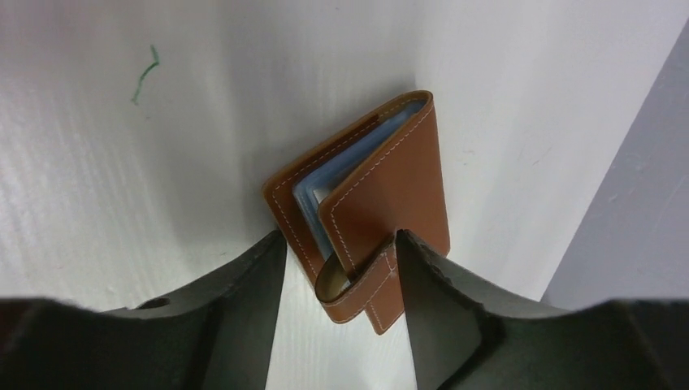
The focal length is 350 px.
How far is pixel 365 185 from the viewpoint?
13.1cm

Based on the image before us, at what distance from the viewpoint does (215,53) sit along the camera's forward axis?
0.105 m

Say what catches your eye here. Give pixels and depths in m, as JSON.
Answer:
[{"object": "brown card holder", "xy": [369, 204], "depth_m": 0.135}]

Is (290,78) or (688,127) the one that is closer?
(290,78)

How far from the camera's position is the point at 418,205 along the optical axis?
0.530 feet

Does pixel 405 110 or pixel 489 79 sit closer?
pixel 405 110

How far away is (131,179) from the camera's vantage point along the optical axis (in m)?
0.110

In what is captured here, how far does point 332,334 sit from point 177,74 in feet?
0.547

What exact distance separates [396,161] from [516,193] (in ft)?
0.497

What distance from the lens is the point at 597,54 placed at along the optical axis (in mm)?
219

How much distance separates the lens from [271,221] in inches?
5.78

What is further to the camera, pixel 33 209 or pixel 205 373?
pixel 33 209

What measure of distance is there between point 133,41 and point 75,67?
1.6 cm

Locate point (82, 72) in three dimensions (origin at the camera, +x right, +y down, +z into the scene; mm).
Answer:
(-68, -32, 91)

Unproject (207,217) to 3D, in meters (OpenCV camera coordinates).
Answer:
(-0.050, 0.008, 0.130)

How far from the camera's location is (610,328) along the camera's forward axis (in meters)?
0.035

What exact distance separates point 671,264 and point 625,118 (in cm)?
18.3

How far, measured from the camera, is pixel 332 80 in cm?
13.0
